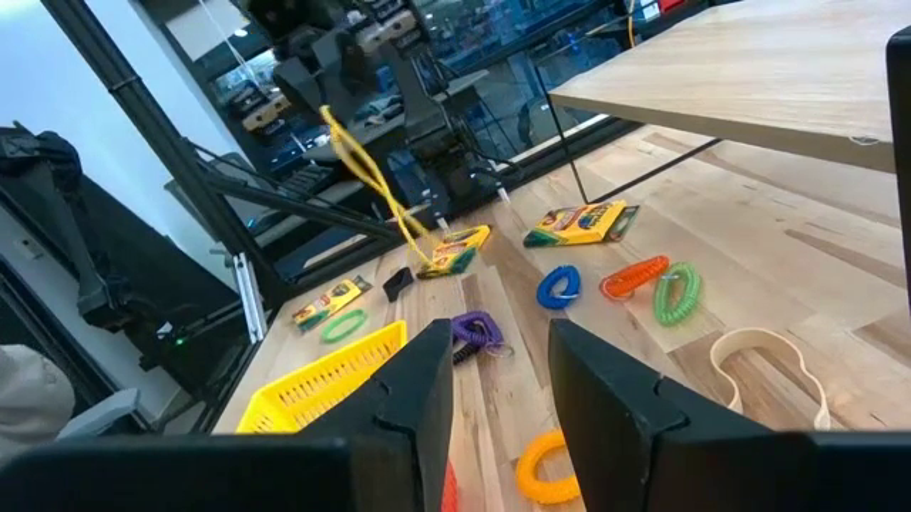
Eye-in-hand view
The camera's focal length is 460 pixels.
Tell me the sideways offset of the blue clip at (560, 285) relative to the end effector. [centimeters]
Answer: 7.4 cm to the right
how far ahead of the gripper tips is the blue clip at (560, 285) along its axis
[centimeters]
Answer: 30.3 cm
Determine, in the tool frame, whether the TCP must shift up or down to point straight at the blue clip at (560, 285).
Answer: down
